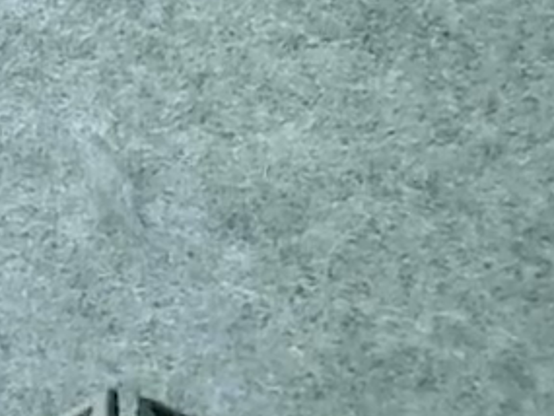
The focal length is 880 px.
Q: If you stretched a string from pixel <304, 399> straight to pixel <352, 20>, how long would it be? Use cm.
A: I'd say 8.8 cm.
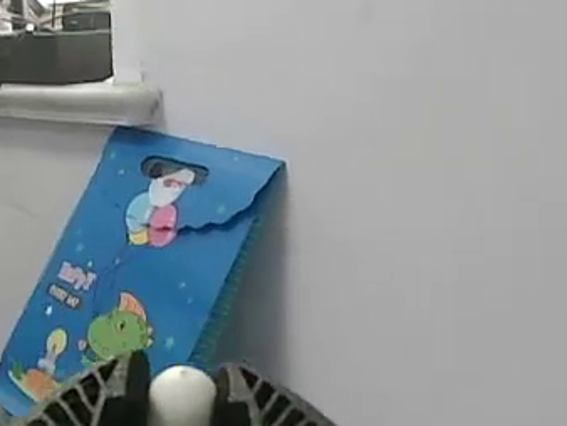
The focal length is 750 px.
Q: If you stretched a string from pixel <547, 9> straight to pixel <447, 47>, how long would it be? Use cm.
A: I'd say 6.4 cm.
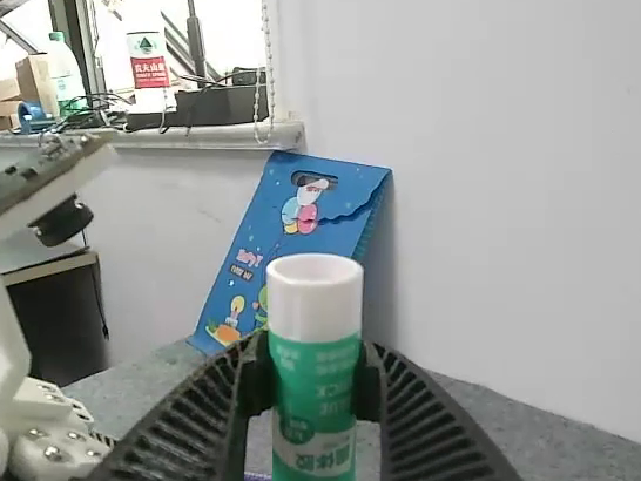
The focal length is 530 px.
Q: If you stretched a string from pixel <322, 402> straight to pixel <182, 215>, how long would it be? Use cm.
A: I'd say 86.4 cm.
